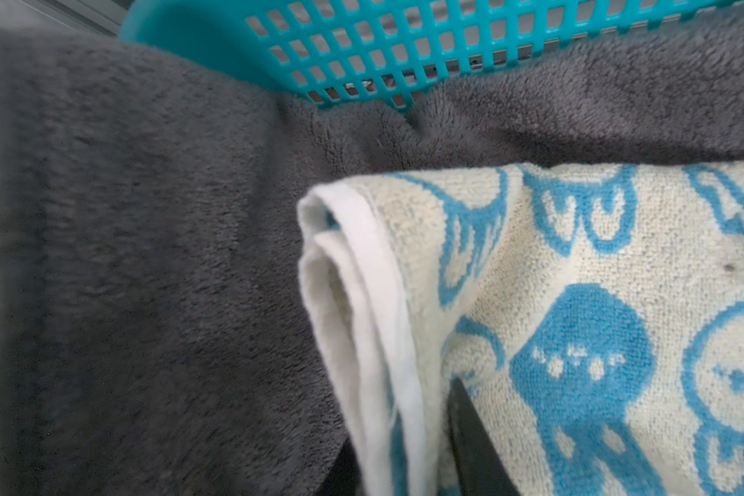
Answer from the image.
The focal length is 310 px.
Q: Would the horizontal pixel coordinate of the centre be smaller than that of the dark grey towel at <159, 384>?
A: no
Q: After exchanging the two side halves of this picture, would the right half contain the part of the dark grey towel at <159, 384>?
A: yes
